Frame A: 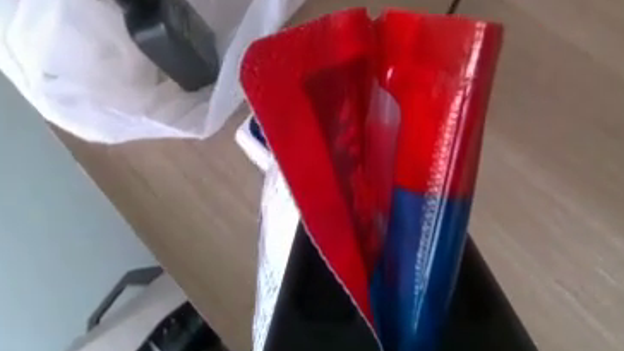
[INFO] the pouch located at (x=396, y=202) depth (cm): 7.2
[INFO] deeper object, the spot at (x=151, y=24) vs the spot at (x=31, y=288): spot at (x=31, y=288)
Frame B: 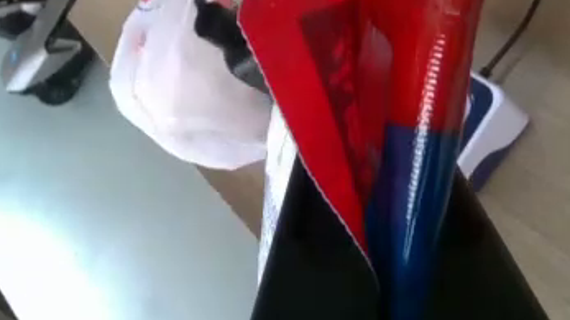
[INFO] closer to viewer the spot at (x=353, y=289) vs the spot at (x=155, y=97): spot at (x=353, y=289)
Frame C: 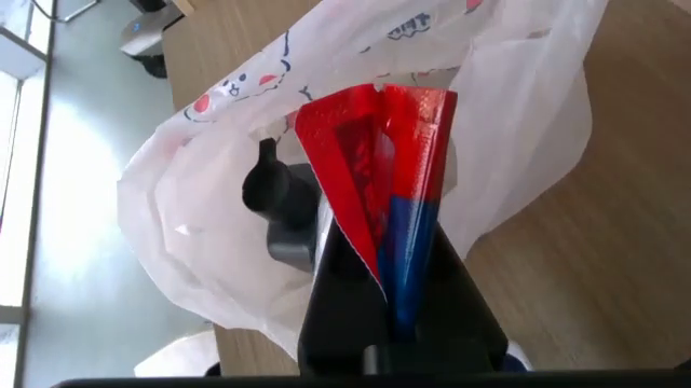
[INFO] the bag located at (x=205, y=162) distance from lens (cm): 26.5
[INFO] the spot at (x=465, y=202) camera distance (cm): 21.7
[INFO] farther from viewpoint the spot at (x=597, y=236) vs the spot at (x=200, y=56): spot at (x=200, y=56)
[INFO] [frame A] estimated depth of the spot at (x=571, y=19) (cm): 44.5
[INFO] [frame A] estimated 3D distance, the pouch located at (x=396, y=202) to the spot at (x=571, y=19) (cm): 44.2
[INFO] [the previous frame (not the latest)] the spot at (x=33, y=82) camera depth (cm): 195.2
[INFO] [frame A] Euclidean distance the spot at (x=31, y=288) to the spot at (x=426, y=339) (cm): 149.9
